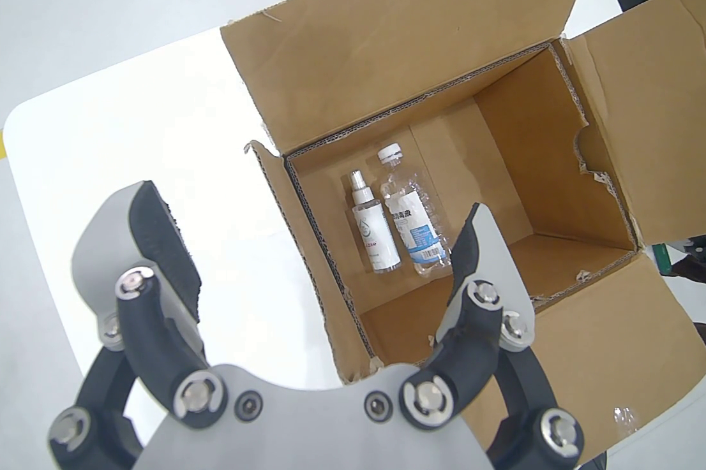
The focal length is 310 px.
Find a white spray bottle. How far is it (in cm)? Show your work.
Position in the image: (373, 227)
Opposite edges: (353, 171), (388, 270)
Apparent size = √((388 - 353)² + (270 - 171)²) = 105 px
True size ≈ 13.9 cm
Depth = focal length × true size / apparent size = 310 × 13.9 / 105 = 41.0 cm
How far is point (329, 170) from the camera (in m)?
0.44
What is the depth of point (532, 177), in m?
0.40
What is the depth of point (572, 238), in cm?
37.3
